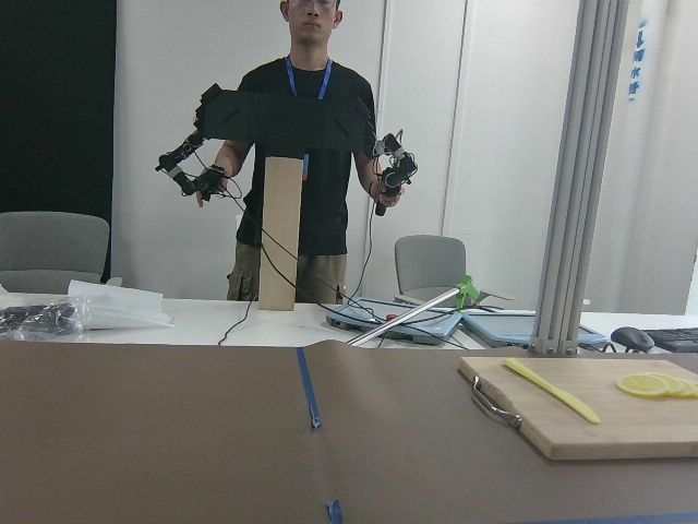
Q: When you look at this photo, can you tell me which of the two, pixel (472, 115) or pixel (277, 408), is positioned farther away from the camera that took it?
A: pixel (472, 115)
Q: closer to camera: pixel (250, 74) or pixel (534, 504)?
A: pixel (534, 504)
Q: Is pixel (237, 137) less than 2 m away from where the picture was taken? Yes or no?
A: yes
